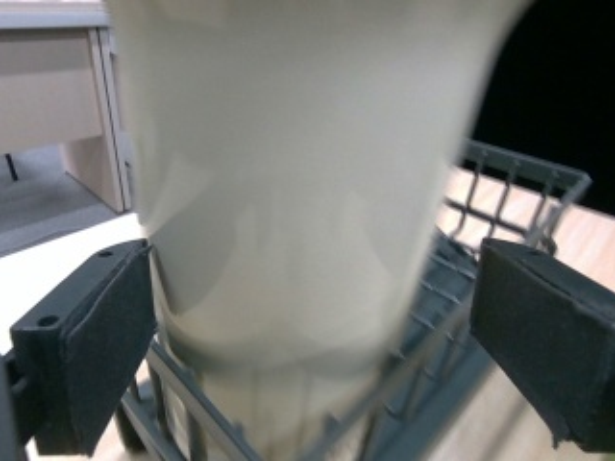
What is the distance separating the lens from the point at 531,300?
3.16 inches

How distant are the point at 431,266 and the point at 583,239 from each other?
0.690 feet

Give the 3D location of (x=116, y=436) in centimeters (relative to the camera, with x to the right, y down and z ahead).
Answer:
(-8.8, 9.5, 18.5)

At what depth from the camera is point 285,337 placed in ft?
0.318

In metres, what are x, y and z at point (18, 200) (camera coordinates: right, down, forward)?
(-1.239, -0.128, 1.689)

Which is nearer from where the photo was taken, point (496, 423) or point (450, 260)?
point (496, 423)

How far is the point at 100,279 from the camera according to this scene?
7.3 centimetres

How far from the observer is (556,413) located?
0.075 m

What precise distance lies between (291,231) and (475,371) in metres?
0.183

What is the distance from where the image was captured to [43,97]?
130.0 cm

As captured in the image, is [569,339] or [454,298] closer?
[569,339]

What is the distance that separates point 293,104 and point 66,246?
310 millimetres

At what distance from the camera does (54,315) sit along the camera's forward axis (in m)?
0.061

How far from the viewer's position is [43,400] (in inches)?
2.39

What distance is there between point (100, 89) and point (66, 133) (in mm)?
201

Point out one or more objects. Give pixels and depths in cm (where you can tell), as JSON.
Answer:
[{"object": "tumbler", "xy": [296, 193], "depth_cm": 7.7}, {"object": "basket", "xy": [529, 183]}]

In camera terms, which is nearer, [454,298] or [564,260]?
[454,298]

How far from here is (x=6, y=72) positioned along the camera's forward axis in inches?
47.27
